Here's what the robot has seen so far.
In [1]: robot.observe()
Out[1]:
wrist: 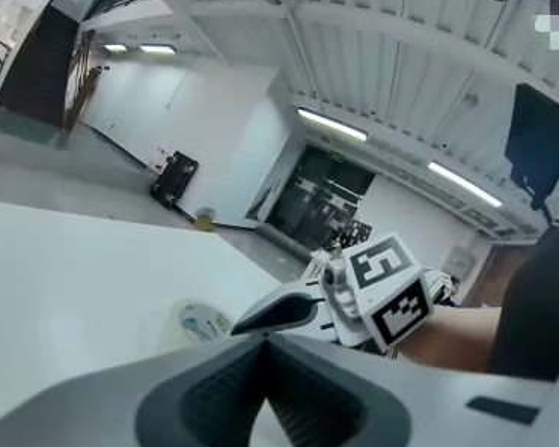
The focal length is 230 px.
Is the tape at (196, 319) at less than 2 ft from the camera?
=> yes
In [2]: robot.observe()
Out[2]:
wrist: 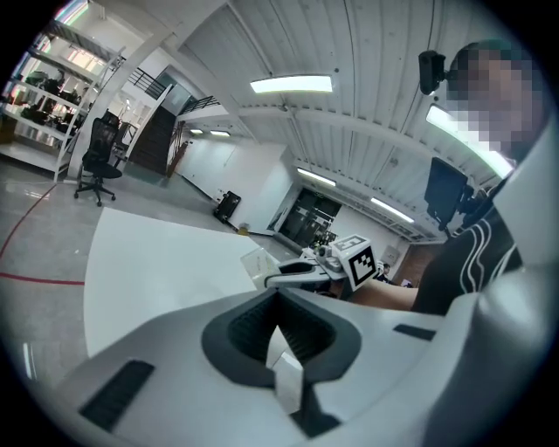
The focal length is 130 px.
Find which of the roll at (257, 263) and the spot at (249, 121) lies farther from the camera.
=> spot at (249, 121)
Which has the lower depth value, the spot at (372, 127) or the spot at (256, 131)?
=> spot at (372, 127)
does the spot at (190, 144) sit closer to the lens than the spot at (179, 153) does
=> no
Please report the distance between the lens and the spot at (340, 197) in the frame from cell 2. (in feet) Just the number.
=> 13.2
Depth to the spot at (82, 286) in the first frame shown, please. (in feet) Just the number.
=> 0.9
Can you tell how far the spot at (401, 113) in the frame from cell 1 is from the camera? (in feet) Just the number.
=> 8.8
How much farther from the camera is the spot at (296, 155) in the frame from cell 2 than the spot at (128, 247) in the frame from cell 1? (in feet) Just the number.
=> 10.6
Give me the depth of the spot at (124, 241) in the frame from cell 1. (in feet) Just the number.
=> 1.5
